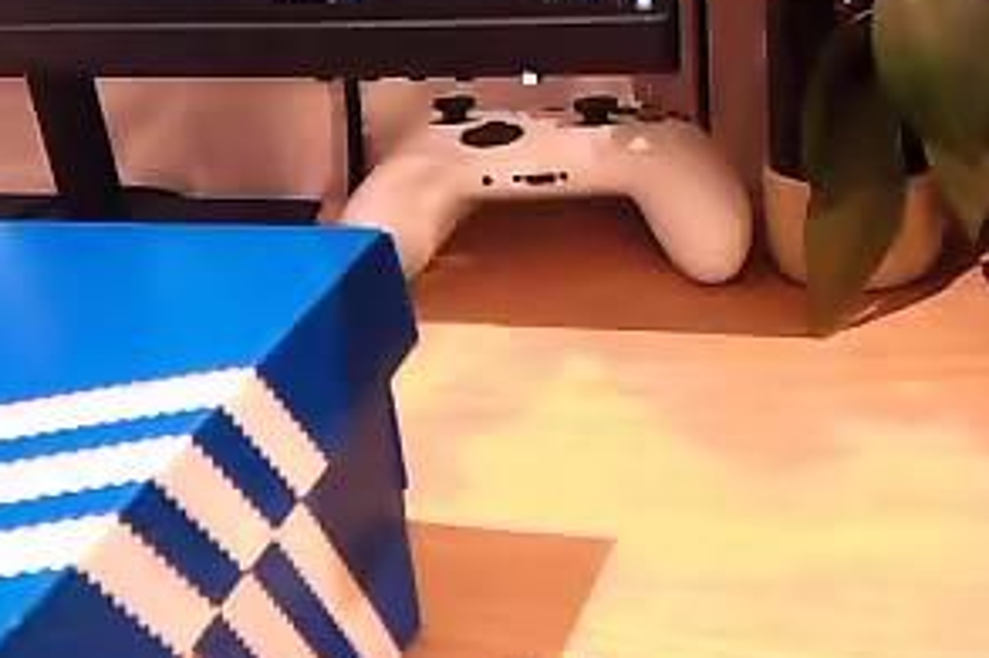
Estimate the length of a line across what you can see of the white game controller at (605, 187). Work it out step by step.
Real size ≈ 14.8 cm
Endpoints: (363, 182), (745, 191)
Size in the image = sqrt((745 - 363)^2 + (191 - 182)^2) = 382 px
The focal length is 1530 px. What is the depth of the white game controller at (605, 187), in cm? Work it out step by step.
Distance = focal length * real size / size in the image = 1530 * 14.8 / 382 = 59.3 cm
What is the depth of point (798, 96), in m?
0.55
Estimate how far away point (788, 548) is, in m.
0.43
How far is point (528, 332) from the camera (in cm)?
55.9
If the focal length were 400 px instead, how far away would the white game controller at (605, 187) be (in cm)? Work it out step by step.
Distance = focal length * real size / size in the image = 400 * 14.8 / 382 = 15.5 cm
